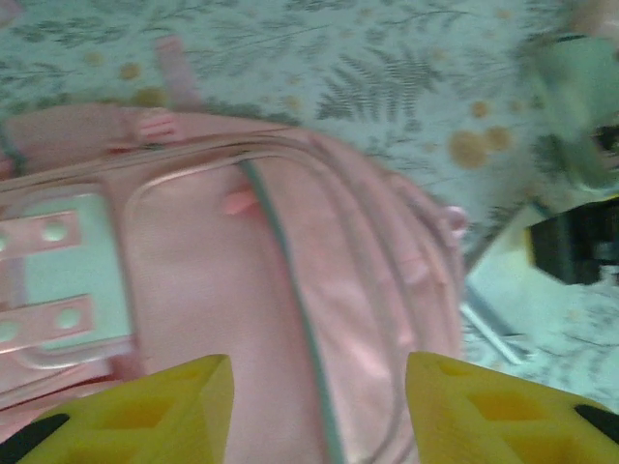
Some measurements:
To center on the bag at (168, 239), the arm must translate left.
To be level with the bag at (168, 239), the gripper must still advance 6.1 inches.
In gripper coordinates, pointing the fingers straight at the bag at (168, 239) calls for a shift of 3.9 inches left and 1.7 inches down.
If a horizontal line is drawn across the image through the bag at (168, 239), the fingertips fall below it.
